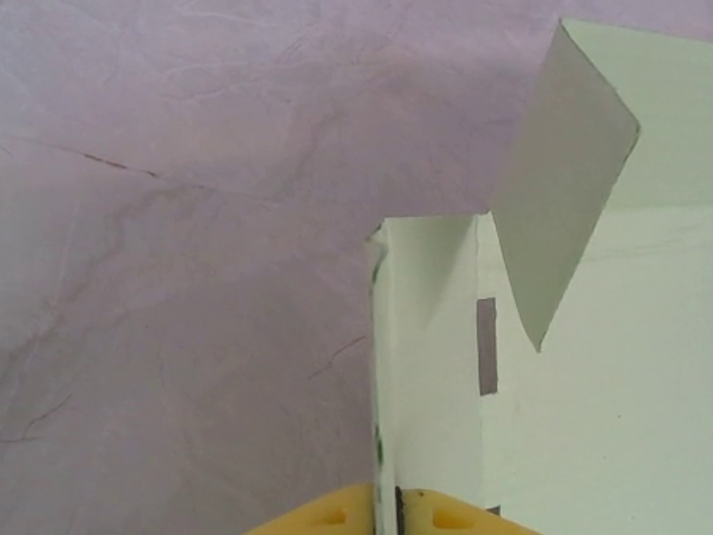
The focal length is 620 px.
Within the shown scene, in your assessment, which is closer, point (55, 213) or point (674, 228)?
point (55, 213)

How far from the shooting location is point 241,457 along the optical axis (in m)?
0.14

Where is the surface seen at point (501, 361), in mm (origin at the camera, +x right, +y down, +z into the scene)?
(33, 21, 139)

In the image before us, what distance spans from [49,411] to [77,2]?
11.2 centimetres

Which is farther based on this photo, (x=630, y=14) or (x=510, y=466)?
(x=630, y=14)

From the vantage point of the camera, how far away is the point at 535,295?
0.431 feet

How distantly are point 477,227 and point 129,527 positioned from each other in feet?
0.31

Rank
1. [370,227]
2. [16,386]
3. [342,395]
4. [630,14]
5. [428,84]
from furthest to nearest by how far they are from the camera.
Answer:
[630,14]
[428,84]
[370,227]
[342,395]
[16,386]

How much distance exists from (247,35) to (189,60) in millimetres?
22

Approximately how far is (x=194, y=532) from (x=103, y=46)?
4.96 inches

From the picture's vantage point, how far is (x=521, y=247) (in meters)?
0.13

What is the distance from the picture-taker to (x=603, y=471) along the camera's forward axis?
0.508 feet

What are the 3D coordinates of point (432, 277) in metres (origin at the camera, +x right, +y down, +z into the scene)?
(0.015, 0.002, 0.122)

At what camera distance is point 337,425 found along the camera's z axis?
0.482 feet

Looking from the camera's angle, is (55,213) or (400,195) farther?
(400,195)

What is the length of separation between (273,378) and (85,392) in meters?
0.04

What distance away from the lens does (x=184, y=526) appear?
12.7 centimetres

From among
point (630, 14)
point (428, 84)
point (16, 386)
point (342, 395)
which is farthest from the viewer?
point (630, 14)

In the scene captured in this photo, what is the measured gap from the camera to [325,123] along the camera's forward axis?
0.607 feet

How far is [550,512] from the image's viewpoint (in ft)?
0.47

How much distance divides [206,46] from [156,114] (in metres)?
0.03

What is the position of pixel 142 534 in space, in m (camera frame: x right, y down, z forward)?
(-0.043, 0.053, 0.123)

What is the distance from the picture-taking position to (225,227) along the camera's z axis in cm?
15.9
